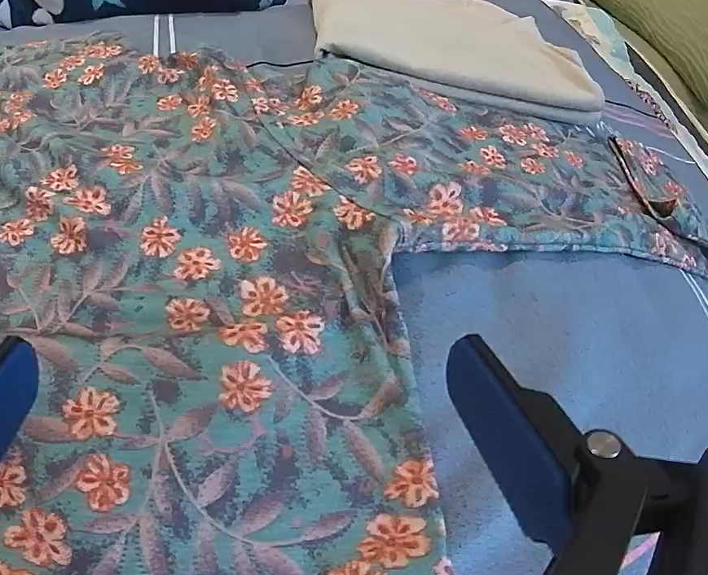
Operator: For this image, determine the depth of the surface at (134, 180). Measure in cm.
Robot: 21.4 cm.
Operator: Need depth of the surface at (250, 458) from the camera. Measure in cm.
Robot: 15.4 cm.
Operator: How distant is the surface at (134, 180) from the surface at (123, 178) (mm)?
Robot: 6 mm.
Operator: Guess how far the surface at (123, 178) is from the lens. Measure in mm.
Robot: 213 mm.
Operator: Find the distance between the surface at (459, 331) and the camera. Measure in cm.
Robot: 20.4 cm.
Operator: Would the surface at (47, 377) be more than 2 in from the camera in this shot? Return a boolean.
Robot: True
